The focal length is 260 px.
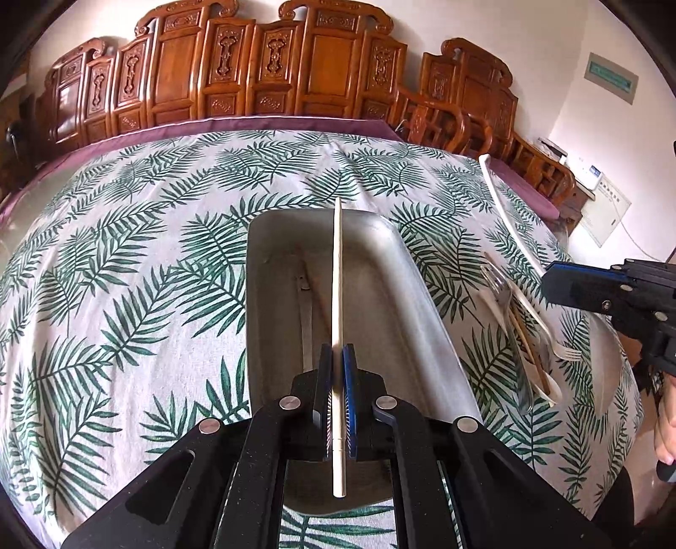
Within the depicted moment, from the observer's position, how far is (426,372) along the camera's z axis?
0.174 m

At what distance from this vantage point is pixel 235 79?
0.775 metres

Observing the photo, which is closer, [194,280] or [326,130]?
[194,280]

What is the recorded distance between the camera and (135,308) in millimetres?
176

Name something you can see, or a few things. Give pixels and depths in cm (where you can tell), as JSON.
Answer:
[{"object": "leaf-print cloth", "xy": [126, 253], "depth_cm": 20.9}, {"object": "pale chopstick", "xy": [337, 274], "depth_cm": 16.0}, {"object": "metal tray", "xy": [405, 304], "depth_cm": 20.2}, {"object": "metal fork", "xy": [515, 338], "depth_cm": 23.2}, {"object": "ladle handle", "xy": [499, 203]}]

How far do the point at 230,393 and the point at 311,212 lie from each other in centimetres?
15.4

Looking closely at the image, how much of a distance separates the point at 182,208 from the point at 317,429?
30.3 cm

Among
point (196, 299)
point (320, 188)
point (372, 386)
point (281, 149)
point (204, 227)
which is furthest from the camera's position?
point (281, 149)

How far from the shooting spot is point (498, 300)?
261mm

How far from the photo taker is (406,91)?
86.4 cm

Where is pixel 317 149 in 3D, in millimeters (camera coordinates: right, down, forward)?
(-37, -254, 429)

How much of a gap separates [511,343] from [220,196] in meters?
0.378

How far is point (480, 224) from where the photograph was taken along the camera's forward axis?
1.202ft

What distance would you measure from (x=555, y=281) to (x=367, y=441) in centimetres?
11.7

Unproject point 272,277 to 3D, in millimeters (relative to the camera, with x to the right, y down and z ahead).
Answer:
(-57, -9, 222)

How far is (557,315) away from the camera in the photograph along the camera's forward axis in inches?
10.66

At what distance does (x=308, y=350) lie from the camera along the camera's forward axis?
0.187 meters

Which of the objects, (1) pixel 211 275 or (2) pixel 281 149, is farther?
(2) pixel 281 149
